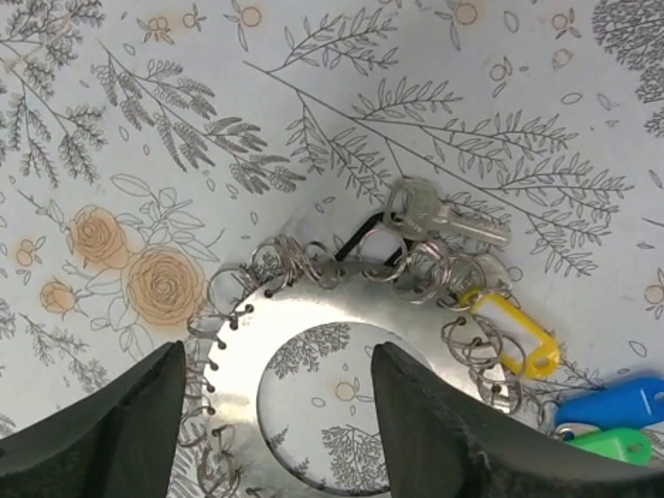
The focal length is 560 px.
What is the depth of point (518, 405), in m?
0.241
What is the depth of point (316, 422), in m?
0.262
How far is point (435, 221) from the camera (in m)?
0.234
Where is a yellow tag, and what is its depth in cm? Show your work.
Location: (542, 354)
Edges: (467, 291), (549, 373)
Apparent size = sqrt((549 - 467)^2 + (373 - 291)^2) = 116 px
Physical size: about 5.0 cm
Distance from the camera = focal length * physical size / apparent size = 560 * 5.0 / 116 = 24.1 cm
